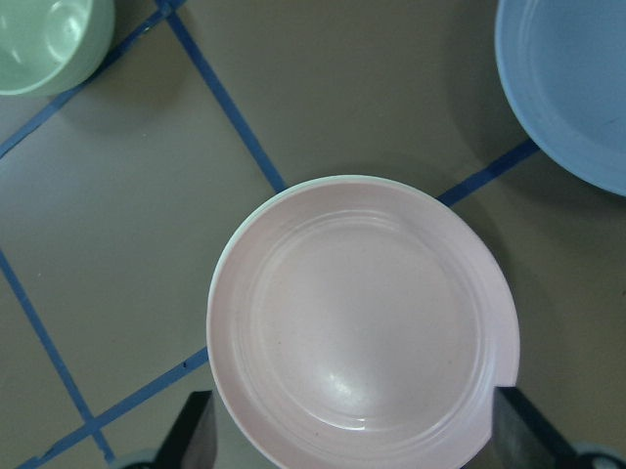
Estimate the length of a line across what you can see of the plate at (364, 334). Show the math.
Actual size ≈ 20.1 cm
Opposite edges: (207, 322), (516, 322)
Size in pixels = 516 - 207 = 309 px
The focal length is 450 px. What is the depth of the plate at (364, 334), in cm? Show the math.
Distance = focal length * actual size / size in pixels = 450 * 20.1 / 309 = 29.3 cm
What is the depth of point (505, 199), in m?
0.302
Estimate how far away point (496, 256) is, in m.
0.304
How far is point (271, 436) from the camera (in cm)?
31.1
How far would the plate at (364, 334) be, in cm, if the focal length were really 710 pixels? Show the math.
Distance = focal length * actual size / size in pixels = 710 * 20.1 / 309 = 46.2 cm
